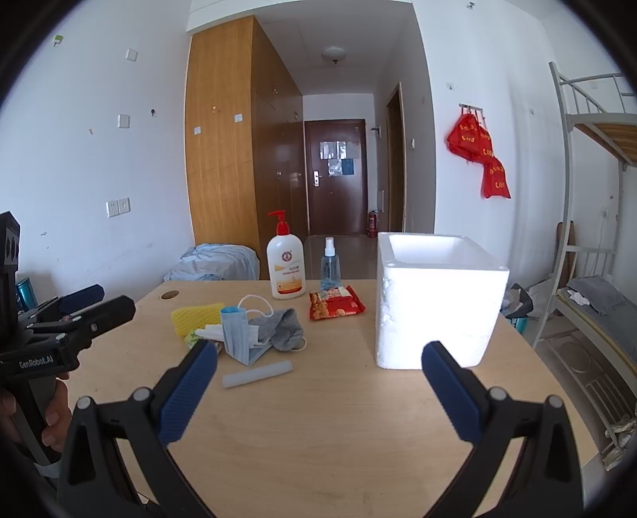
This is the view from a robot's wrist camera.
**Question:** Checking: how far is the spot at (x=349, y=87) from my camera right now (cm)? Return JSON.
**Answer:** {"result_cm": 307.5}

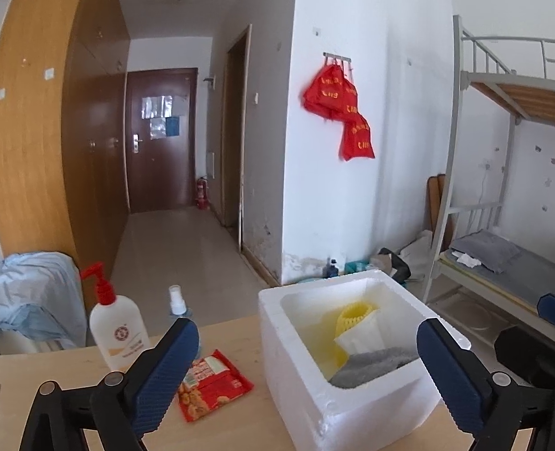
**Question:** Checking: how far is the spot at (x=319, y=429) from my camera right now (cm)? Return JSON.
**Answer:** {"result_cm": 17.2}

